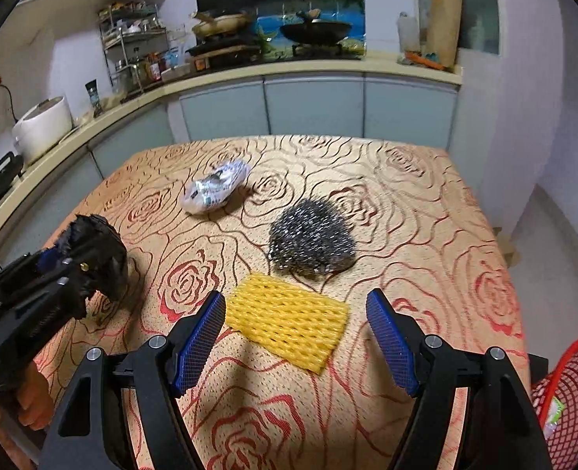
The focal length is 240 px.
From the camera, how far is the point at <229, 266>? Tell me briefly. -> 0.201 metres from the camera.
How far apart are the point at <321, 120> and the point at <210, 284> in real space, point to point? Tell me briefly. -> roughly 0.817 metres
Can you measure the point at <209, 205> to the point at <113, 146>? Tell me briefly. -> approx 0.671 metres
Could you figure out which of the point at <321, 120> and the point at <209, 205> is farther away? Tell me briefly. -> The point at <321, 120>, I'd say.
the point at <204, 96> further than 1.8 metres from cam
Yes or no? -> No
